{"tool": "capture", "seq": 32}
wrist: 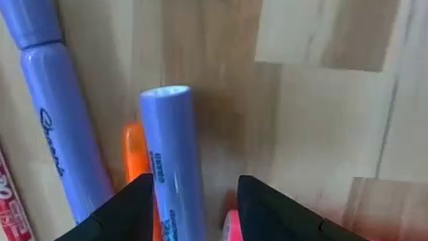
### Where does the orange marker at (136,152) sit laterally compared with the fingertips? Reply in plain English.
In the left-right direction, the orange marker at (136,152) is displaced from the claw by 2cm to the left.

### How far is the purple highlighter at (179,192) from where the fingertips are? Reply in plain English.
The distance separating the purple highlighter at (179,192) from the fingertips is 1cm.

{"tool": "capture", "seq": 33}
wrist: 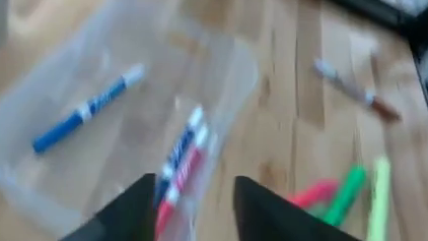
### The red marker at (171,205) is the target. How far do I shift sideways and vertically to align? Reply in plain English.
The sideways and vertical offset from the gripper's axis to the red marker at (171,205) is 1cm to the left and 9cm down.

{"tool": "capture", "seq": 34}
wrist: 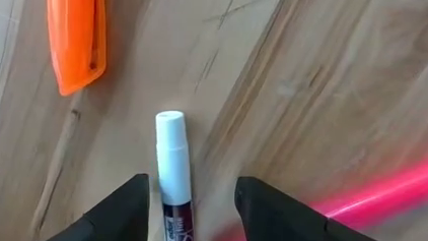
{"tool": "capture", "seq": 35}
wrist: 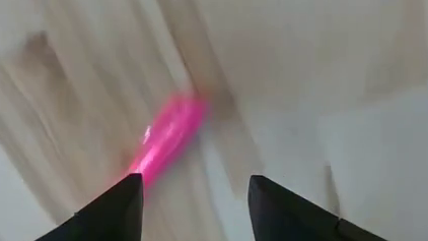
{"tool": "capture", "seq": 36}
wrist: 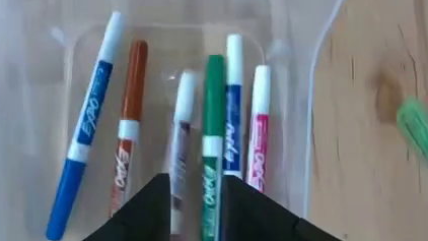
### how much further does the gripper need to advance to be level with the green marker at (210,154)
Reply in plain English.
Only counting the approach direction, the green marker at (210,154) is forward of the fingertip plane by 7cm.

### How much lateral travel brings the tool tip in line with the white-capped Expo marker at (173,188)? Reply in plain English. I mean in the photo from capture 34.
The side offset from the fingertips to the white-capped Expo marker at (173,188) works out to 1cm to the left.

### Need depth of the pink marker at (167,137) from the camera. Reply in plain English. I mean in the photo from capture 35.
The image puts the pink marker at (167,137) at a depth of 14cm.

